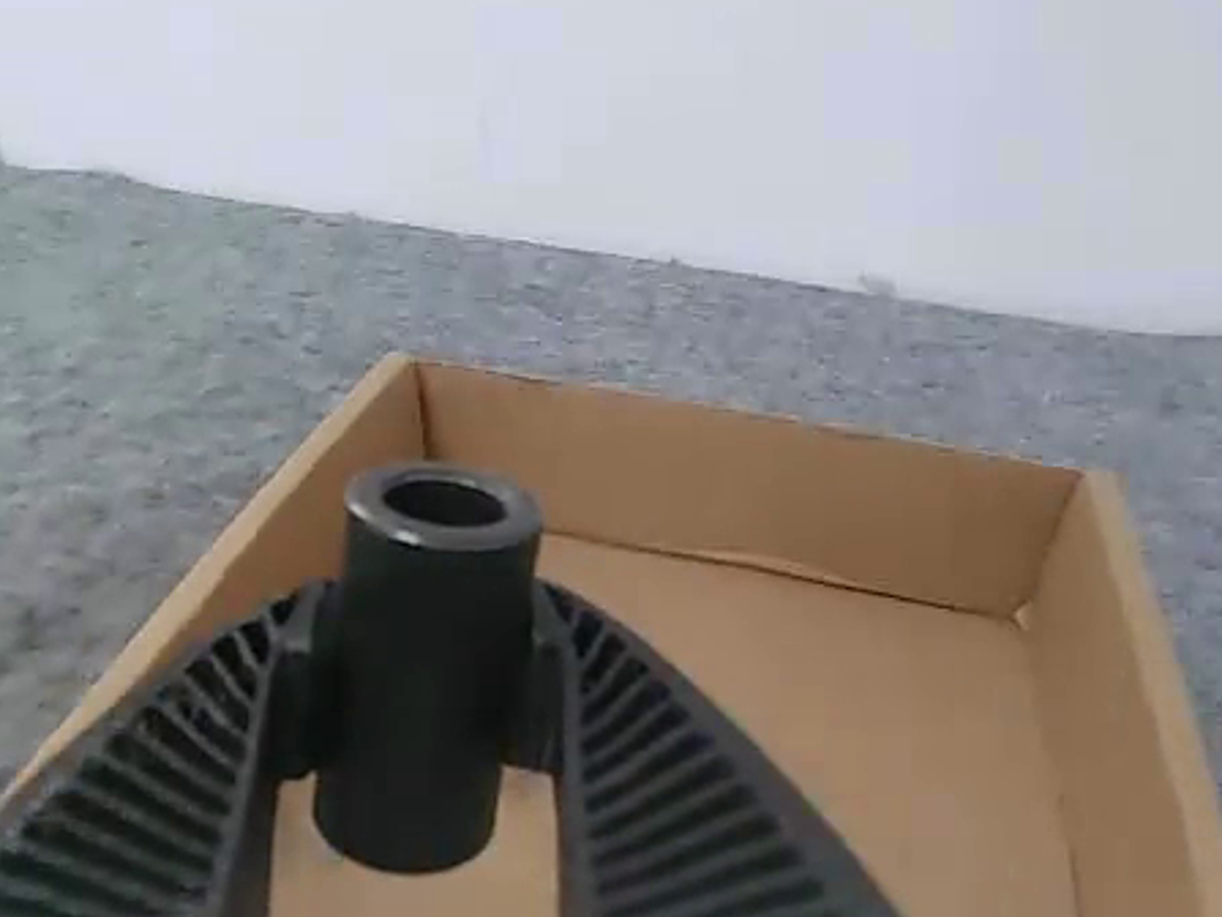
how long is the black sleeve actually, not in the image
(a) 76mm (b) 38mm
-> b
Do you know how wide the black sleeve is? Measure in mm.
-> 18mm
Can you tell how far the box is from the camera?
(a) 263mm (b) 121mm (c) 574mm (d) 1252mm
-> a
